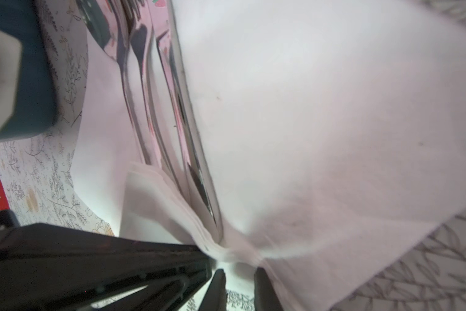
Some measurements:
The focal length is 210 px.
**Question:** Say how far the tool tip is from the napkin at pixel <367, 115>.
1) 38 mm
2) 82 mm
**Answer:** 2

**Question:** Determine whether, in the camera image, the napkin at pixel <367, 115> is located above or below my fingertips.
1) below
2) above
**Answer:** 2

